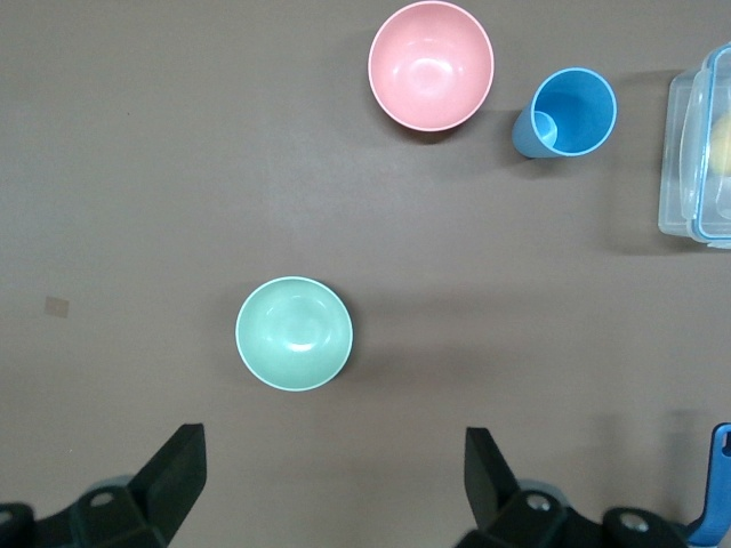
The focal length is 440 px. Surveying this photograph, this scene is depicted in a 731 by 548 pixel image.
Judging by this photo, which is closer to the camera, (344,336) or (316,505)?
(344,336)

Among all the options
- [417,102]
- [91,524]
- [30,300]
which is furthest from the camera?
[30,300]

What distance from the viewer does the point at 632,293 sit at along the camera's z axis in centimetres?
55.4

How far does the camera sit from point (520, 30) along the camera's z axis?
52.0 centimetres

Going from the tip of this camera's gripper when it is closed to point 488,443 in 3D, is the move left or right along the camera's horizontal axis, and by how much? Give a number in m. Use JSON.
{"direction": "right", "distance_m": 0.047}

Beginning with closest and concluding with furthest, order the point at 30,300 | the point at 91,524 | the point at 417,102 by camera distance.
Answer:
the point at 91,524, the point at 417,102, the point at 30,300

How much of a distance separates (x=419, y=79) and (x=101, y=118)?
0.389 meters

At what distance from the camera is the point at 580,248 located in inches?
21.58

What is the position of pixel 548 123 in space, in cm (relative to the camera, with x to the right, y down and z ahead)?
(21.6, -18.2, 52.7)

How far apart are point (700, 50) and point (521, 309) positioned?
37.3 cm

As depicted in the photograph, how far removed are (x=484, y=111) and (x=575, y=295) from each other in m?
0.254

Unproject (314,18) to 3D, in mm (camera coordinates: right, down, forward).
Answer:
(-64, -305, 520)

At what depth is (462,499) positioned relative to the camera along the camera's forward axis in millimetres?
586

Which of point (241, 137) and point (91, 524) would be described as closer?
point (91, 524)

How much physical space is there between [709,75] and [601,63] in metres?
0.111

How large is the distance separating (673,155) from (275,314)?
0.516 m

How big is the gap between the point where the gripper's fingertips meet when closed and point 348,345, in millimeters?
364

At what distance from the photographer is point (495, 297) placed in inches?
21.87

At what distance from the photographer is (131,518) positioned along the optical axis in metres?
0.100

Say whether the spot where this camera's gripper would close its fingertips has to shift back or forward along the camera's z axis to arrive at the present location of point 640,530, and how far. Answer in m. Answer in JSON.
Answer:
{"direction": "back", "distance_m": 0.072}

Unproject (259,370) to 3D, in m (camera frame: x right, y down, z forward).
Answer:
(-0.129, 0.113, 0.526)

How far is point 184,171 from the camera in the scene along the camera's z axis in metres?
0.541

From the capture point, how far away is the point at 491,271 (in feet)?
1.811

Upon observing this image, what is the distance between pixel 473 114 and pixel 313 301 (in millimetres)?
300

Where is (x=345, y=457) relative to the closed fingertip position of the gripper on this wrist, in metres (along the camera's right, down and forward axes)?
(-0.019, 0.180, 0.418)

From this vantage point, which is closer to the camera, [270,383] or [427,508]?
[270,383]

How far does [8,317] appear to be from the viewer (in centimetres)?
56.3
